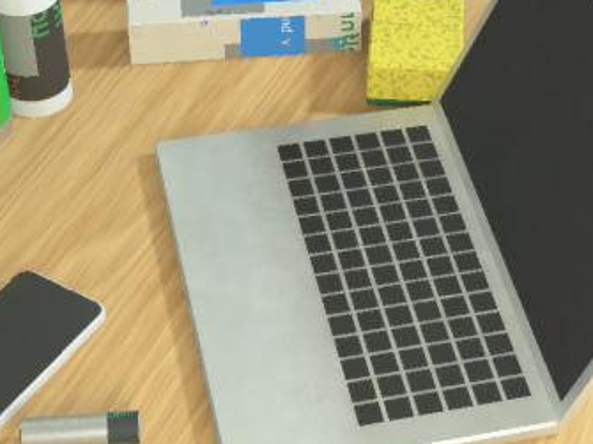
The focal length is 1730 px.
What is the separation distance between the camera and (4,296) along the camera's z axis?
115.3 cm

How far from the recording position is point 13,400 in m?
1.090

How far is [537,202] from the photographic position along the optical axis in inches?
44.36

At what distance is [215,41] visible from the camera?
1327 millimetres

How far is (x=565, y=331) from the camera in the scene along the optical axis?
1073 mm

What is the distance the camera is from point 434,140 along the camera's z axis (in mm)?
1254

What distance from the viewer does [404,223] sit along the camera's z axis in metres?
1.191

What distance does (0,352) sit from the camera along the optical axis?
1118 mm

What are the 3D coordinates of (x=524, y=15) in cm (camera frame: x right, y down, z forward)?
(15.6, -14.2, 118.0)

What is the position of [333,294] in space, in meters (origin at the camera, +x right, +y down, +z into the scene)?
(0.024, 0.048, 1.145)

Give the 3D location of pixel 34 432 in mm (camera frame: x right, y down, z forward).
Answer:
(-157, 126, 1057)

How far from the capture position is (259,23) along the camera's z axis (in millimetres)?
1319
